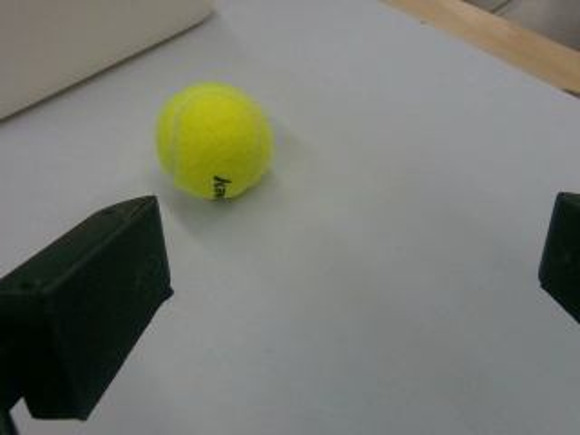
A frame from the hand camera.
Please tell me the depth of the yellow tennis ball at (x=216, y=138) as seen from the camera. Give it in centimetres. Digits only.
20.8

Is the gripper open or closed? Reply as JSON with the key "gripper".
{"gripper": "open"}

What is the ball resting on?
a flat, pale grey-white surface

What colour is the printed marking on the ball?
black

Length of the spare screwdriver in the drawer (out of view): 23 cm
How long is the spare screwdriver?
The spare screwdriver is 23 cm long.

